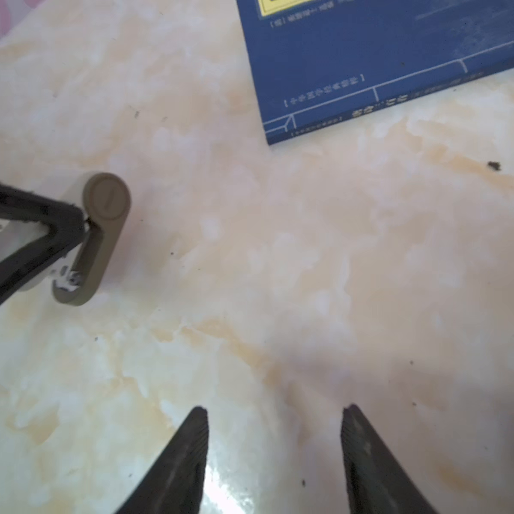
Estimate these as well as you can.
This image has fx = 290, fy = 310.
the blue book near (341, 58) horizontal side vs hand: right
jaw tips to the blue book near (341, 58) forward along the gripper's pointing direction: 0.15 m
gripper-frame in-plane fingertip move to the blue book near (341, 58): 0.05 m to the right; 0.11 m up
